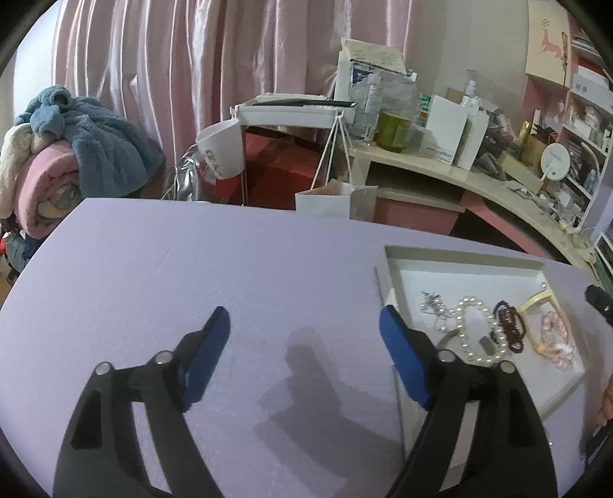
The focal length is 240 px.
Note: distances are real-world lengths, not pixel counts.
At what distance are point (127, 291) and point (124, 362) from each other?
7.0 cm

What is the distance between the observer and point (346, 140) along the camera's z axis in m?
0.46

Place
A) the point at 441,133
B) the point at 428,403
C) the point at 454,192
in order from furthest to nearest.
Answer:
the point at 454,192, the point at 441,133, the point at 428,403

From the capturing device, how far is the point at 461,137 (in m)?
0.54

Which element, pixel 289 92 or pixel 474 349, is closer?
pixel 474 349

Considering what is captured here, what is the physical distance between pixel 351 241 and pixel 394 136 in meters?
0.41

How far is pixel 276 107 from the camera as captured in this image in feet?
1.32

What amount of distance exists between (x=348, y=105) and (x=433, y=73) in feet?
1.96

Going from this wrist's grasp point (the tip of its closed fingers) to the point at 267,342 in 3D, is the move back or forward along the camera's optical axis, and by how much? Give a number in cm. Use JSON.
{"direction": "forward", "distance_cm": 2.5}

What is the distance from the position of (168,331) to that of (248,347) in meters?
0.06

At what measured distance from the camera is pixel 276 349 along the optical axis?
152mm

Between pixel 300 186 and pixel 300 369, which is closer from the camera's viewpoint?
pixel 300 369

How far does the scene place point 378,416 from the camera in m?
0.12

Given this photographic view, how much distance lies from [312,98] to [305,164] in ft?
1.01

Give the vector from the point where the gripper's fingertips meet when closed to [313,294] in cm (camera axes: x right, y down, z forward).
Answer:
(0.7, 0.1, 5.9)

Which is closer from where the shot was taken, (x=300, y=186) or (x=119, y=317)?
(x=119, y=317)

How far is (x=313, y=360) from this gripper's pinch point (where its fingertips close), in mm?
44

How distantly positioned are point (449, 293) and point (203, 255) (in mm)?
242

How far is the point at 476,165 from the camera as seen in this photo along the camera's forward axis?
25.84 inches

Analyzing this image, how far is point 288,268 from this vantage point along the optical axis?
208mm

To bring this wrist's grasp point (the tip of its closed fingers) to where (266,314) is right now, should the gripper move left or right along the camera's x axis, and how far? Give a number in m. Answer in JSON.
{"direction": "left", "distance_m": 0.030}

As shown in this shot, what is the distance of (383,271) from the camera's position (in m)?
0.19

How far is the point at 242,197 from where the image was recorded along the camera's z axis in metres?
0.56

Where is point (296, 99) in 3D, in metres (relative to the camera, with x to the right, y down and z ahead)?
(-0.022, -0.369, 0.491)

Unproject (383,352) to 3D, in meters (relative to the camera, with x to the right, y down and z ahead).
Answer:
(0.058, 0.075, 0.156)

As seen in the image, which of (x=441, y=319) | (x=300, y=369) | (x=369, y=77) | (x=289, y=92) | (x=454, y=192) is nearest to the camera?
(x=300, y=369)

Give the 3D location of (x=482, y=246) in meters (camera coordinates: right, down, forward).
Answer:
(0.257, -0.006, 0.271)
